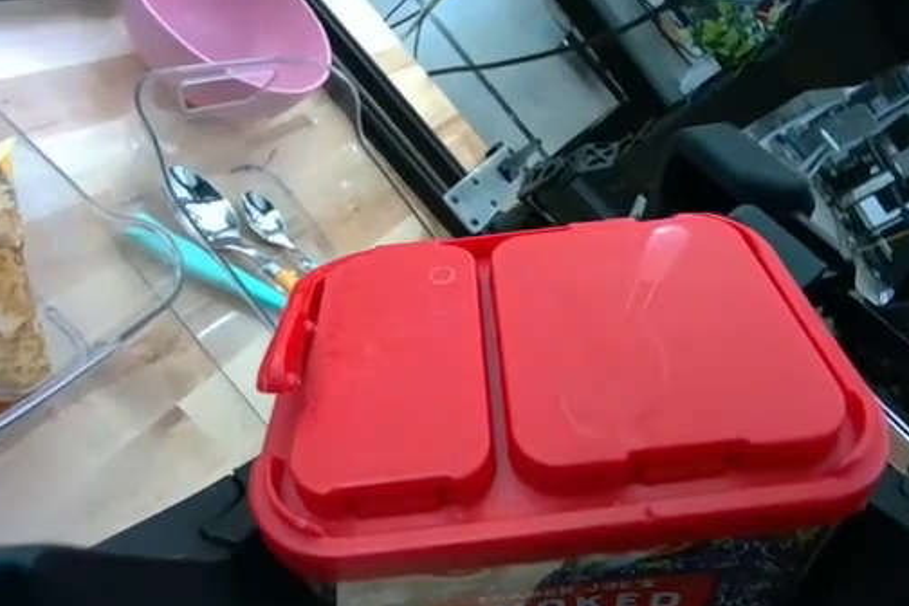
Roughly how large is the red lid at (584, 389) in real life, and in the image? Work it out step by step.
Real size ~ 6.3 cm
Edge pixels: (271, 426), (845, 359)
Size in the image = sqrt((845 - 271)**2 + (426 - 359)**2) = 578 px
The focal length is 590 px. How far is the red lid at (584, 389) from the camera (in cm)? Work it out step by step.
Depth = focal length * real size / size in the image = 590 * 6.3 / 578 = 6.4 cm
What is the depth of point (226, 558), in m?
0.056
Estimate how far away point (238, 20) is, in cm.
47.9
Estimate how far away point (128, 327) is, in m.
0.345
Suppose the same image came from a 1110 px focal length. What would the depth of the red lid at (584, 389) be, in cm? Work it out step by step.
Depth = focal length * real size / size in the image = 1110 * 6.3 / 578 = 12.1 cm
